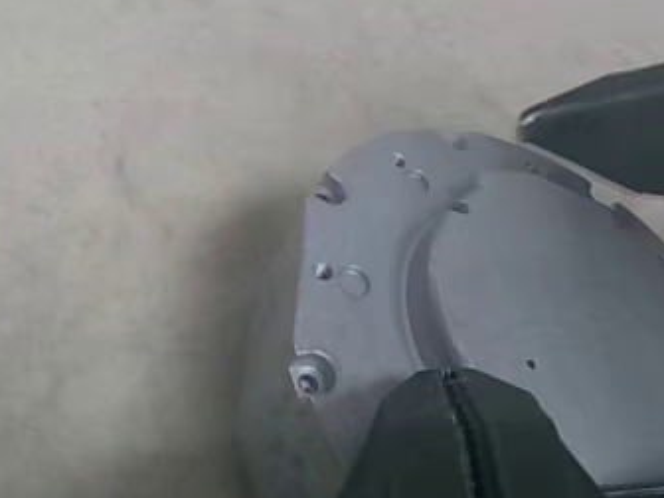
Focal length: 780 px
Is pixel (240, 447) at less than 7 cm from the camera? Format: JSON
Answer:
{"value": false}
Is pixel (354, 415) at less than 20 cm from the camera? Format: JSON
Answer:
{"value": true}
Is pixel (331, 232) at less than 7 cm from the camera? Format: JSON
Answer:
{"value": false}
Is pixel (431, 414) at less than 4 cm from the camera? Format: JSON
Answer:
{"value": false}
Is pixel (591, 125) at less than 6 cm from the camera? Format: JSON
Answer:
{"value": false}
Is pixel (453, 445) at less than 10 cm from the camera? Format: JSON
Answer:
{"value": true}
